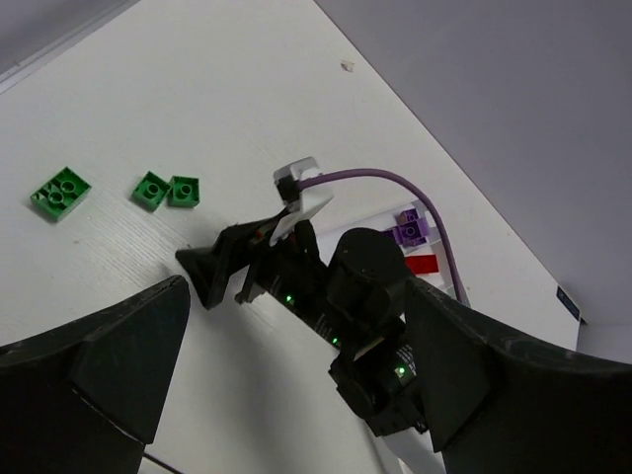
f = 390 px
How wide should I open the fingers to get around the green lego brick @ (66, 190)? In centimeters, please. Approximately 5.1 cm.
What's the range from the camera to the green lego brick @ (66, 190)? In centimeters, please. 40.8 cm from the camera.
